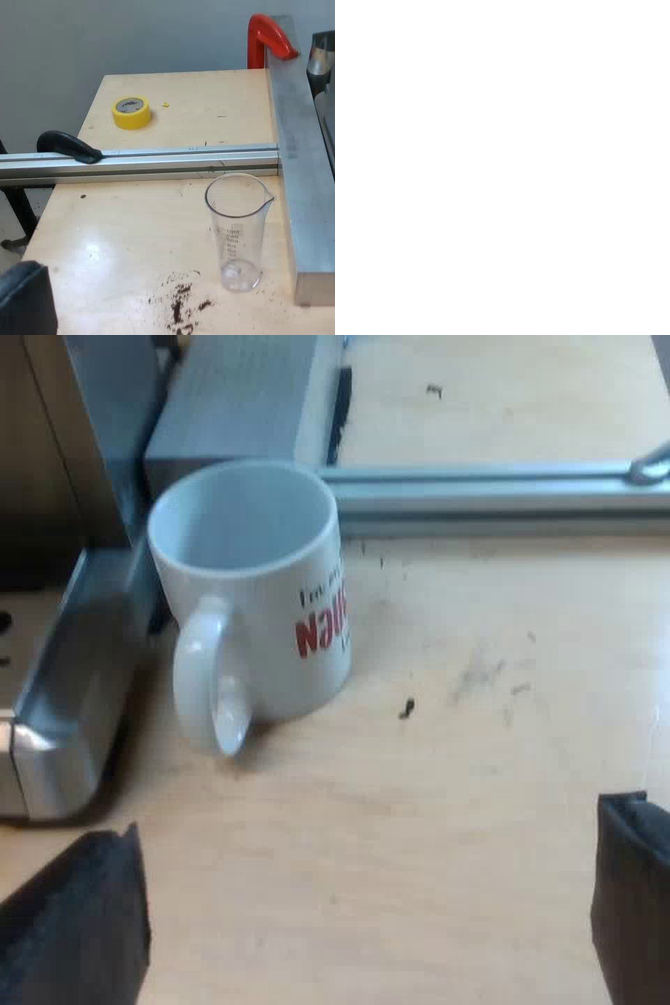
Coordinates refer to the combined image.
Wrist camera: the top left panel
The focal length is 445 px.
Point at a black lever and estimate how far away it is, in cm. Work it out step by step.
Pixel: (68, 145)
Edge pixels: (37, 138), (102, 154)
Size in pixels = √((102 - 37)² + (154 - 138)²) = 67 px
True size ≈ 8.9 cm
Depth = focal length × true size / size in pixels = 445 × 8.9 / 67 = 59.1 cm
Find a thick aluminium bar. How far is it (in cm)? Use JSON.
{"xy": [307, 184], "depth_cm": 45.5}
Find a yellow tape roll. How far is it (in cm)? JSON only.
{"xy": [131, 112], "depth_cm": 63.8}
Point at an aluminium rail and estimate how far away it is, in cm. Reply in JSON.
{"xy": [118, 162], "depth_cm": 54.5}
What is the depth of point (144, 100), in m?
0.658
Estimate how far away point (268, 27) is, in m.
0.668
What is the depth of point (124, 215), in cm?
51.4
